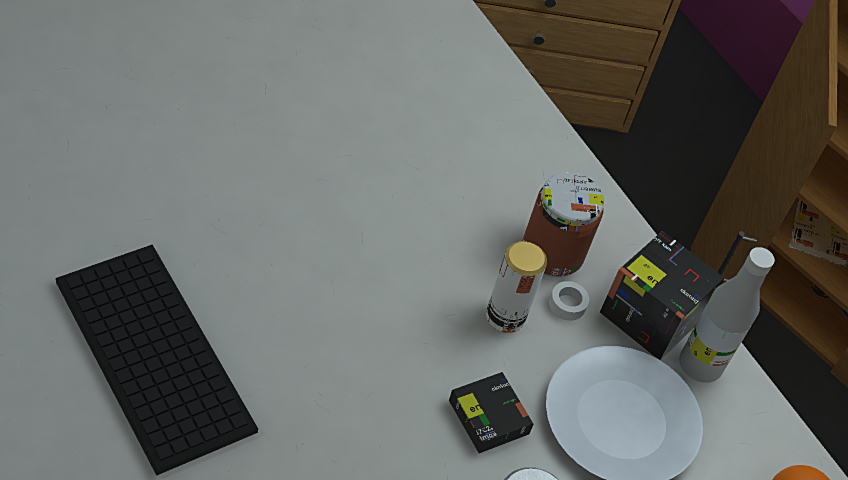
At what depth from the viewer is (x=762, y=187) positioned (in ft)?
8.302

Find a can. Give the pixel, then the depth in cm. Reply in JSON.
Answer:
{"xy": [516, 286], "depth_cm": 171.5}

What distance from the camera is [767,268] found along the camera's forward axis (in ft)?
5.355

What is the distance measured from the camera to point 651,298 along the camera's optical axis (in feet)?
5.752

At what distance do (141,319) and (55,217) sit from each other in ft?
0.669

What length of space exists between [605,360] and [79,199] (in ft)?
2.357

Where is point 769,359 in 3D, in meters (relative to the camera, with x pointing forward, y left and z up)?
(2.905, -0.724, -0.250)

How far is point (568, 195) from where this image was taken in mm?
1795

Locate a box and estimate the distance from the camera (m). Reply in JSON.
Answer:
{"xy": [490, 412], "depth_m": 1.689}

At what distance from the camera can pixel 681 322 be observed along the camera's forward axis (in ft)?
5.731

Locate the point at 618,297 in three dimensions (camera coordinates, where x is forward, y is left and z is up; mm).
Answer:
(1798, -252, -75)

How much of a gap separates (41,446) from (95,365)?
12.4 centimetres

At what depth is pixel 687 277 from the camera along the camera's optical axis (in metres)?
1.776

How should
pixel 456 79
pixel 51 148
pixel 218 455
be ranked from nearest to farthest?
pixel 218 455 → pixel 51 148 → pixel 456 79

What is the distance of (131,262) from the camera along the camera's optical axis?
175.4 centimetres

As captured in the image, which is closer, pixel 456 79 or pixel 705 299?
pixel 705 299

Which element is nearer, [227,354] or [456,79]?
[227,354]

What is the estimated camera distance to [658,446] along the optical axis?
172.3 cm

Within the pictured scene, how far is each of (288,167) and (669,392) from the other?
59.8 cm
